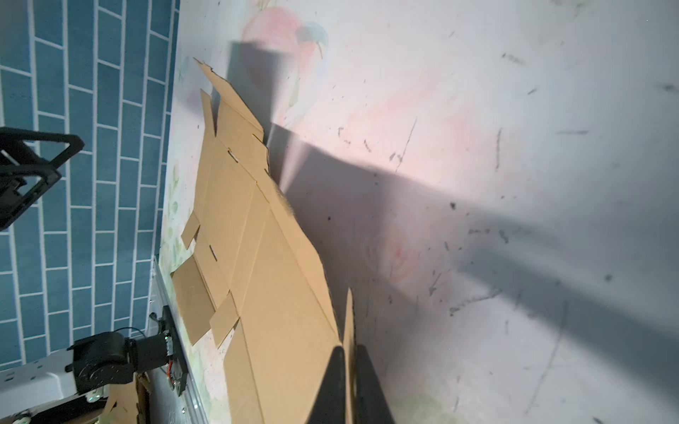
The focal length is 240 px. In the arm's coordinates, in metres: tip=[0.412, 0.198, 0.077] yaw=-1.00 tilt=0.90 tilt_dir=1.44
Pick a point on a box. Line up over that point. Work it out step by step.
Box: at (251, 283)
Where the gripper would land: (417, 319)
Gap right in the image ≈ -0.191 m
Gap up in the image ≈ -0.002 m
Image right, in the arm's axes = (cos(yaw), sin(yaw)) = (cos(-1.00), sin(-1.00)) = (0.540, -0.841)
Image up, in the arm's axes = (-sin(yaw), cos(yaw)) = (0.841, 0.540)
Move = gap right * image right + gap up * image up = -0.191 * (0.540, -0.841) + (-0.002) * (0.841, 0.540) = (-0.105, 0.160) m
New position = tip + move = (0.412, 0.198) + (-0.105, 0.160) = (0.307, 0.358) m
Length of the move = sqrt((-0.105)^2 + 0.160^2) = 0.191 m
Lined up to begin with (within 0.02 m)? 0.191 >= 0.02, so no
